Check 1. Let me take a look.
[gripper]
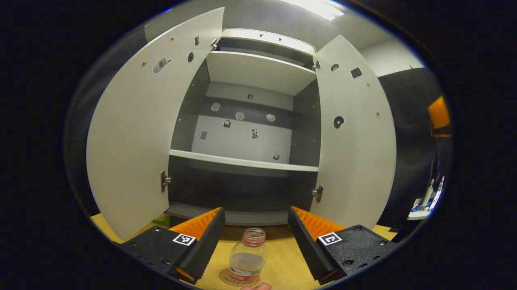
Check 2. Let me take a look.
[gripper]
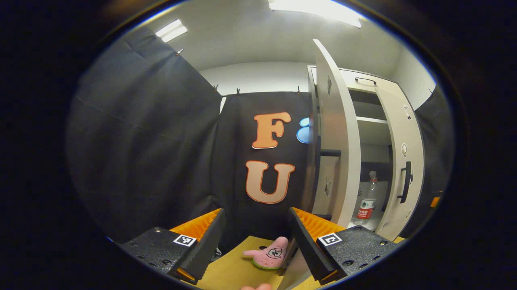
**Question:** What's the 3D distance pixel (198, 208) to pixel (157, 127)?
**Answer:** around 53.6 cm

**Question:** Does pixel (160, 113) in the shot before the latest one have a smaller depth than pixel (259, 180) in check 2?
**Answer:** yes

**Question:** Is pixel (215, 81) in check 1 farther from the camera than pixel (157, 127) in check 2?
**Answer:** yes

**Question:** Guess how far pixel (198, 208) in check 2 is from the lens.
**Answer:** around 60.0 cm

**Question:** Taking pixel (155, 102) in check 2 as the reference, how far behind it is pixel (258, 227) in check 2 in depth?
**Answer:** around 34.8 cm

